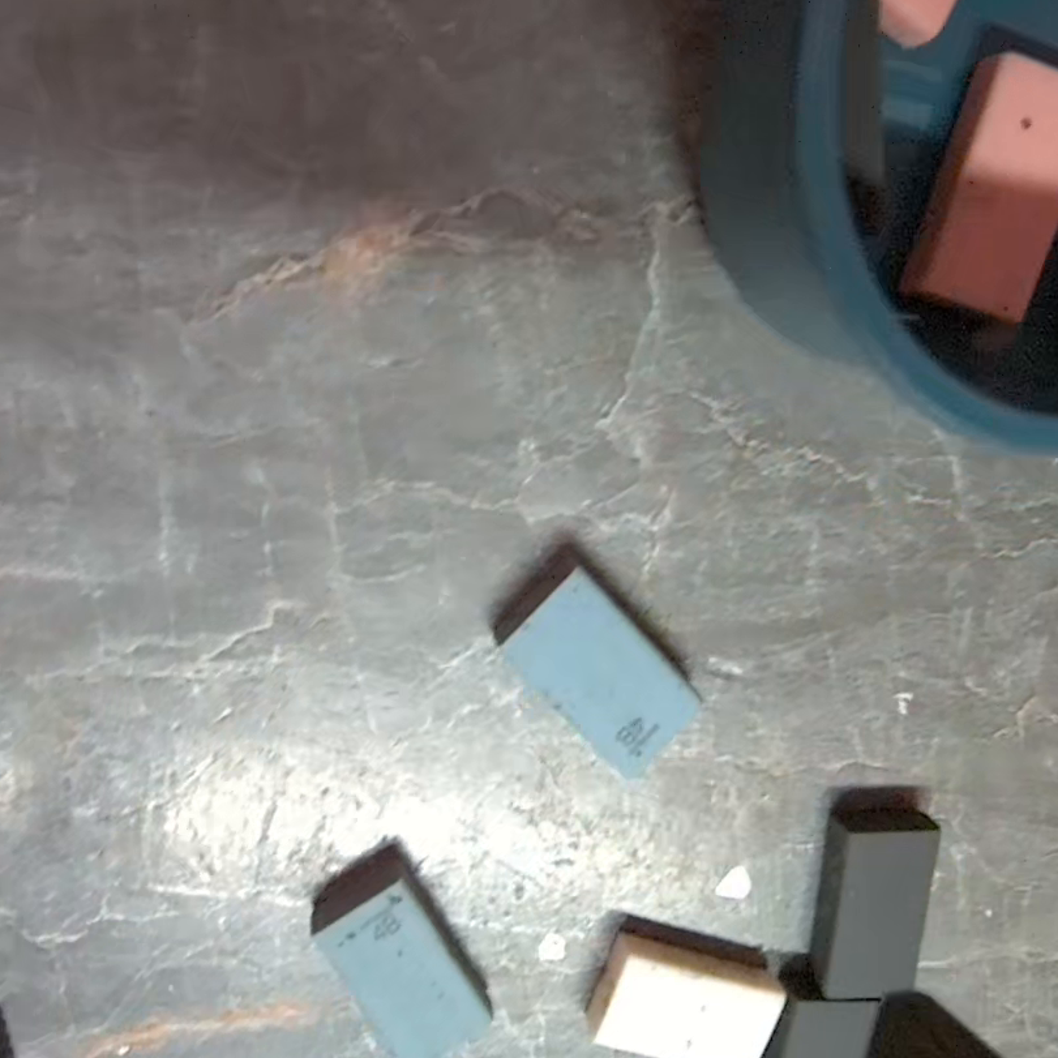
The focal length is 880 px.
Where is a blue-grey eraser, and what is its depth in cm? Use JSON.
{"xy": [585, 658], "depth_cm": 19.3}
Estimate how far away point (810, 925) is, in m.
0.228
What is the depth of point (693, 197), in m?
0.183
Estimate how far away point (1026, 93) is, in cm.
17.3
